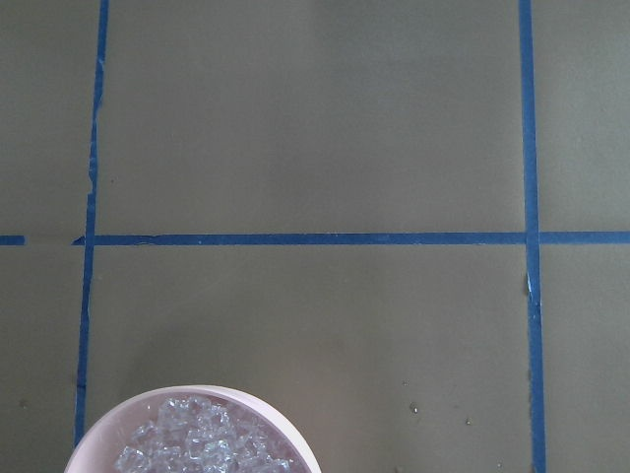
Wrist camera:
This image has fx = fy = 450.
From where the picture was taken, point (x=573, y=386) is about 36.4 centimeters away.
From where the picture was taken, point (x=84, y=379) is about 43.3 centimeters away.
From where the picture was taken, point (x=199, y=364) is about 41.6 centimeters away.
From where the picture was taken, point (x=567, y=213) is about 37.6 centimeters away.
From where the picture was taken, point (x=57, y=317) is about 44.3 centimeters away.
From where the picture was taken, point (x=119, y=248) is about 43.8 centimeters away.
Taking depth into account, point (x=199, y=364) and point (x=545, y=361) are 29.7 centimeters apart.
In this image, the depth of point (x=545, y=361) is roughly 36.9 centimeters.
